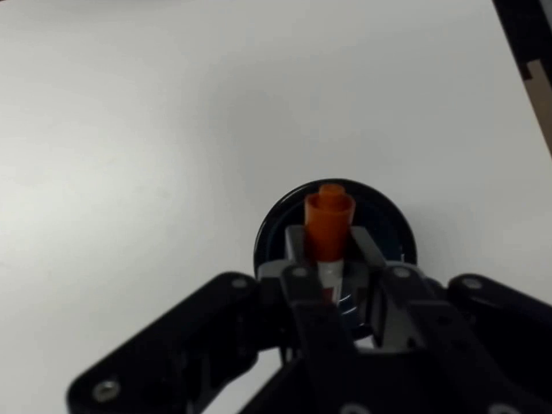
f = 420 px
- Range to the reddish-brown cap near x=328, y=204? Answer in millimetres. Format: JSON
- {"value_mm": 161}
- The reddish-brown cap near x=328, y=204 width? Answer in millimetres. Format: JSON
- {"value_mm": 17}
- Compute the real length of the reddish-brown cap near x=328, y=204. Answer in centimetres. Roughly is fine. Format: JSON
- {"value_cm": 3}
